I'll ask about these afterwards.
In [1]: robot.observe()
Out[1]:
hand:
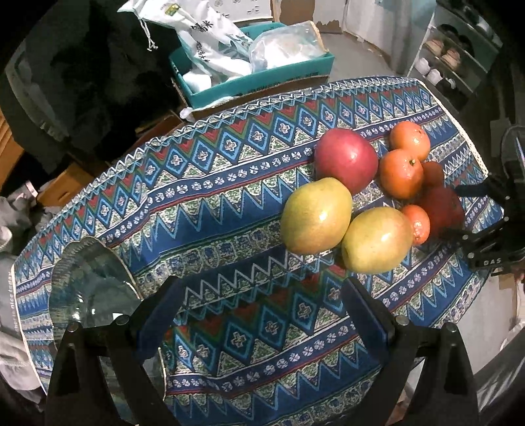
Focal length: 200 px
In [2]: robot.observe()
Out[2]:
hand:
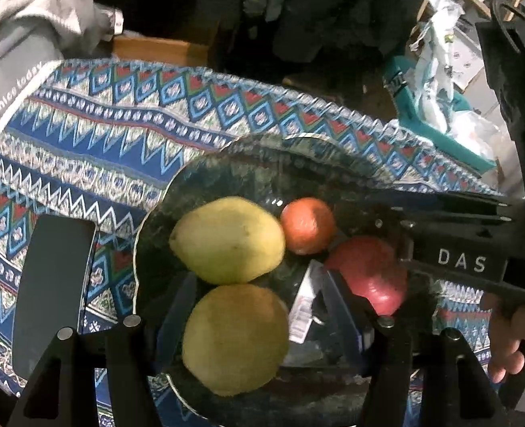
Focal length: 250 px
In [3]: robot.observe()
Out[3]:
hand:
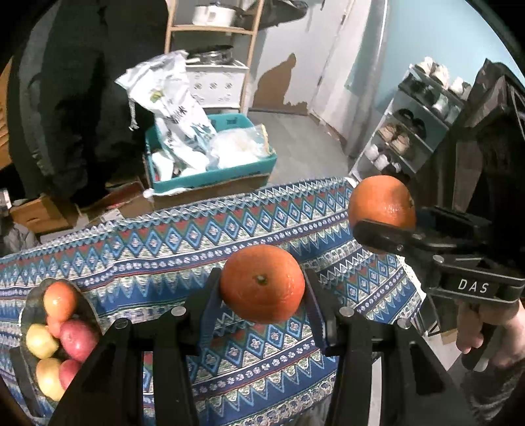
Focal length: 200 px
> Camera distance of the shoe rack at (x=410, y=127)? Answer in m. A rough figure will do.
0.77 meters
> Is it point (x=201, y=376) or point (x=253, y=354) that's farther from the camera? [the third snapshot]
point (x=253, y=354)
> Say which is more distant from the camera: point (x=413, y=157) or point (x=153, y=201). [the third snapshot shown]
point (x=413, y=157)
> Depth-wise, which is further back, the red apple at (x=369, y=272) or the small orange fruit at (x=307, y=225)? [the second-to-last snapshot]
the small orange fruit
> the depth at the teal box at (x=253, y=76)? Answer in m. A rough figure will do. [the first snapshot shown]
0.31 meters
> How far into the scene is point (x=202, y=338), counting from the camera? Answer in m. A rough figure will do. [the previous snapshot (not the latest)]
0.12 meters
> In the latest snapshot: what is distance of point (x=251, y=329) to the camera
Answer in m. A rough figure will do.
0.28 meters
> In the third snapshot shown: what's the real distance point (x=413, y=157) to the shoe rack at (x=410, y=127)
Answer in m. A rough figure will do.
0.17 meters
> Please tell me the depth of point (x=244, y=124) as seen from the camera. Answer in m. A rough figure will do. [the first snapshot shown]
0.24 meters
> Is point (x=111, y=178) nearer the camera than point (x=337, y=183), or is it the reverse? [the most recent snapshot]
point (x=337, y=183)
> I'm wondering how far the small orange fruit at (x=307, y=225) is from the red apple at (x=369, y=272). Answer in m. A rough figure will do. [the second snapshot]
0.06 meters
